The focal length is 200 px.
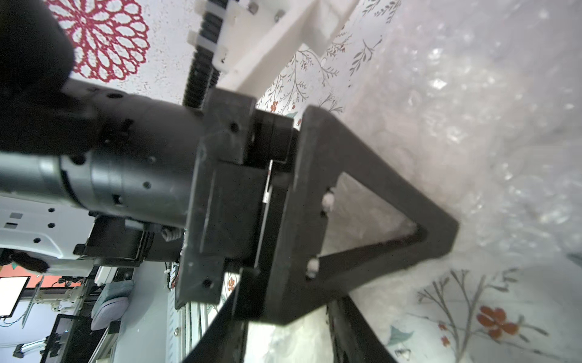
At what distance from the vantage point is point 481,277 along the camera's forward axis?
0.10 metres

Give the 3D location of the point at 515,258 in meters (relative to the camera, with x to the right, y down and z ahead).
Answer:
(0.109, 0.036, 0.098)

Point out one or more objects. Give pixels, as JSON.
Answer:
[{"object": "wrap", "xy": [487, 126]}]

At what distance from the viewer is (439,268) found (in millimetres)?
117

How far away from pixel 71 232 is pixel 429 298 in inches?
15.42

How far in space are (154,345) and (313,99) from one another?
495 millimetres

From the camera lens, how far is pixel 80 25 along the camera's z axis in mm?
393

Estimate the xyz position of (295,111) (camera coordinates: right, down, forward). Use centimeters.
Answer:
(0.9, -8.1, 26.6)

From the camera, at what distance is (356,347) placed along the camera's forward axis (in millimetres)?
60

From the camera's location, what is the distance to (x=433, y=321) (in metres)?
0.11

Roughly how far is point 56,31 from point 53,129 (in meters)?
0.03

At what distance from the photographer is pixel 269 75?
91mm

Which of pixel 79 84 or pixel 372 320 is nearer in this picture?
pixel 79 84

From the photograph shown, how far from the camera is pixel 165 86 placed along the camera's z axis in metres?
0.50

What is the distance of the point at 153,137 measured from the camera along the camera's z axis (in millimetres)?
75

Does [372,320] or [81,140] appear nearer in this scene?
[81,140]

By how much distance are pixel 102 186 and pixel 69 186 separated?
1.4 cm

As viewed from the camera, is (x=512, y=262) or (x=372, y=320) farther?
(x=372, y=320)
